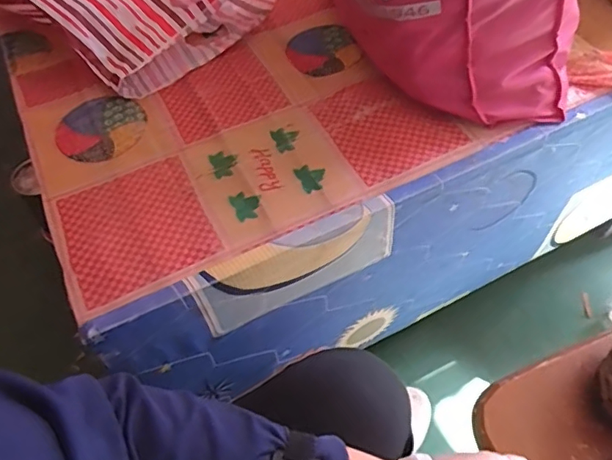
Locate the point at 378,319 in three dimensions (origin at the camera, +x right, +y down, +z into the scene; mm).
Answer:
(108, 133, 802)

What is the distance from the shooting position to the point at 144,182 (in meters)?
0.596

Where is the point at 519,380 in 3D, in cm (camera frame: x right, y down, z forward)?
(21.9, 15.3, 55.3)

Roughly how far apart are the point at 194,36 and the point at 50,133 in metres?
0.235

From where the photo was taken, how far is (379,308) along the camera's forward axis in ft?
2.525

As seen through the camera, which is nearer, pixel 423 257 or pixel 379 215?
pixel 379 215

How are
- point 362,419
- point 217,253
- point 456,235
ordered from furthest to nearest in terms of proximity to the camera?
point 456,235, point 217,253, point 362,419

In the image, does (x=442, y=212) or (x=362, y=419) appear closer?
(x=362, y=419)

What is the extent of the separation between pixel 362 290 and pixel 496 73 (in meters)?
0.308

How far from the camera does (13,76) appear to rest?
0.698 meters

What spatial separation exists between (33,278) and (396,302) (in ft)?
2.955

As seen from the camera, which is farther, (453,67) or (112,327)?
(453,67)

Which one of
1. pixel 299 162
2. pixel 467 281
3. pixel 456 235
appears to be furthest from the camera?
pixel 467 281

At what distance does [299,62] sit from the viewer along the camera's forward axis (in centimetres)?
70.9

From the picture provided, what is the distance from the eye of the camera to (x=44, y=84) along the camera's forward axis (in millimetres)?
693

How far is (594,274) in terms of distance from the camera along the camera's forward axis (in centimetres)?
108.3

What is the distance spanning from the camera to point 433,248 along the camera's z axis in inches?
27.98

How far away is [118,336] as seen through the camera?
1.665ft

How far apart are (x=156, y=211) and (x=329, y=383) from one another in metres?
0.257

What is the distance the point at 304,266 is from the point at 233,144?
6.75 inches

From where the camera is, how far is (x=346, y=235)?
0.571 metres

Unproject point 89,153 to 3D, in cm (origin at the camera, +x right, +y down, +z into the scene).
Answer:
(-25.4, -9.0, 61.7)

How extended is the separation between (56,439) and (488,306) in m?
0.899
